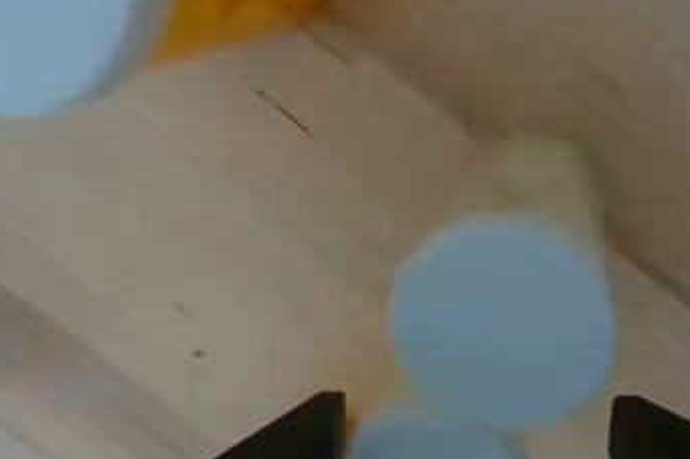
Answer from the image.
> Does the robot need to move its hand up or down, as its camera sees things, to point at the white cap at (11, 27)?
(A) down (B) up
(B)
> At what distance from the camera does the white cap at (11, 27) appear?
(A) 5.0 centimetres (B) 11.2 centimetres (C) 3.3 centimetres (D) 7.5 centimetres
(D)
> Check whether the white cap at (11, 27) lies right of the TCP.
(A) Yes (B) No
(B)
